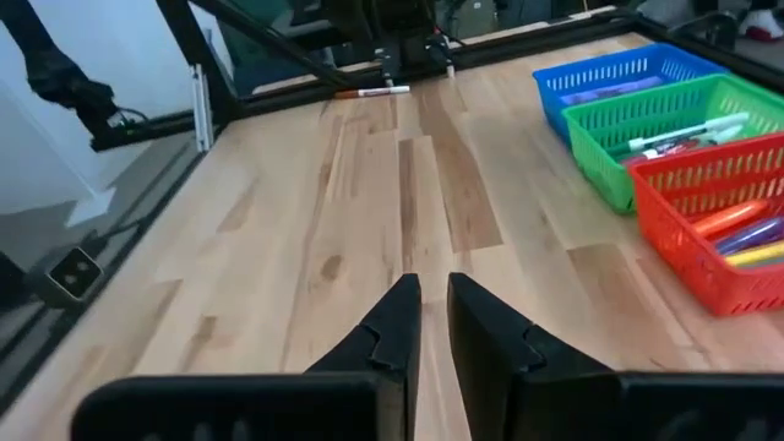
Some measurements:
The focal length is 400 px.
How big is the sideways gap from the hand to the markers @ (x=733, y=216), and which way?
The left/right displacement of the markers @ (x=733, y=216) relative to the tool tip is 23.3 cm right.
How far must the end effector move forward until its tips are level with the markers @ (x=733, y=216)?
The approach-axis offset between the TCP and the markers @ (x=733, y=216) is 17.8 cm.
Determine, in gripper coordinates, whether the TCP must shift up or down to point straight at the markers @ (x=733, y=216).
In the end effector's frame, pointing straight at the markers @ (x=733, y=216) requires the gripper to move down.
